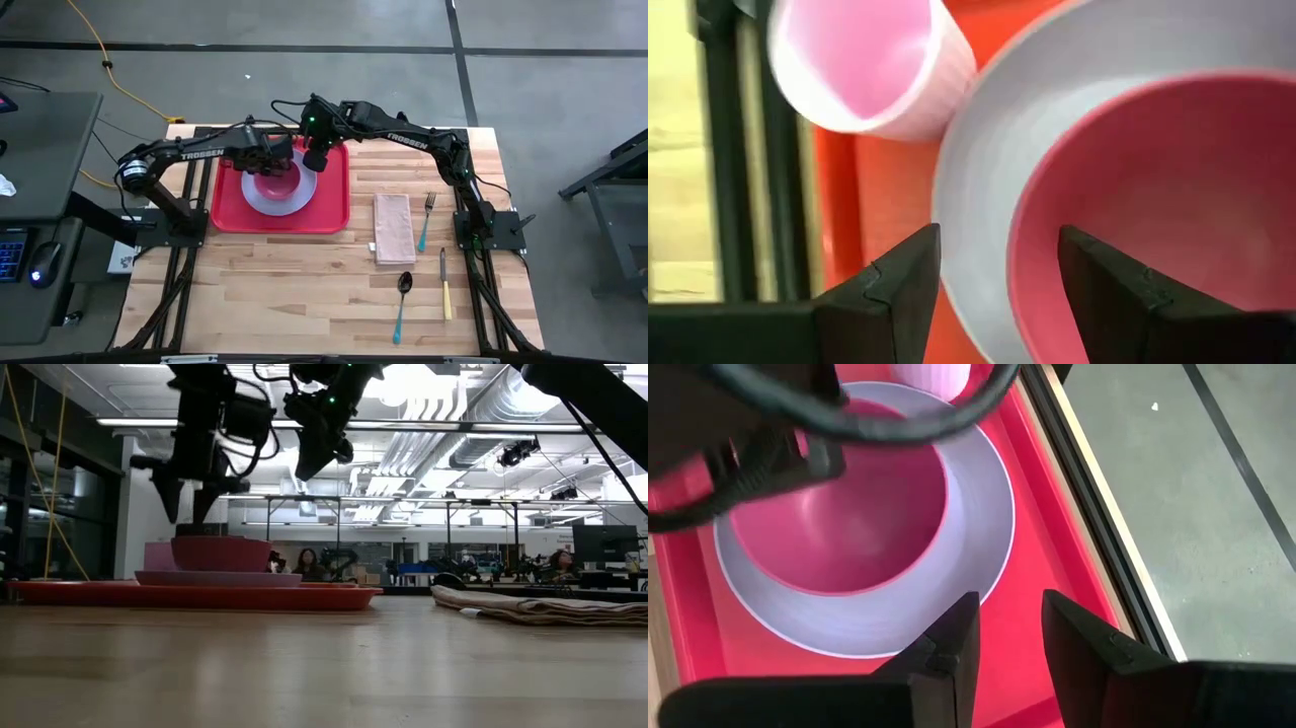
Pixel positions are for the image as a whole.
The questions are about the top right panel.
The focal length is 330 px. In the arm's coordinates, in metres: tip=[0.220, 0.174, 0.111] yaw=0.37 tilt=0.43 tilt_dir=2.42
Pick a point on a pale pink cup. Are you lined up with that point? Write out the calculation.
Pale pink cup: pixel (867, 60)
Where the gripper would land: (1011, 233)
Offset right in the picture ~ -0.100 m
Offset up in the picture ~ 0.105 m
Picture right, in the arm's axes = (cos(yaw), sin(yaw)) = (cos(0.37), sin(0.37)) = (0.932, 0.362)
Picture up, in the arm's axes = (-sin(yaw), cos(yaw)) = (-0.362, 0.932)
Move = offset right * picture right + offset up * picture up = -0.100 * (0.932, 0.362) + 0.105 * (-0.362, 0.932) = (-0.131, 0.062) m
New position = tip + move = (0.220, 0.174) + (-0.131, 0.062) = (0.089, 0.236) m
Length of the move = sqrt((-0.131)**2 + 0.062**2) = 0.145 m
Lined up (within 0.02 m)? 0.145 >= 0.02, so no
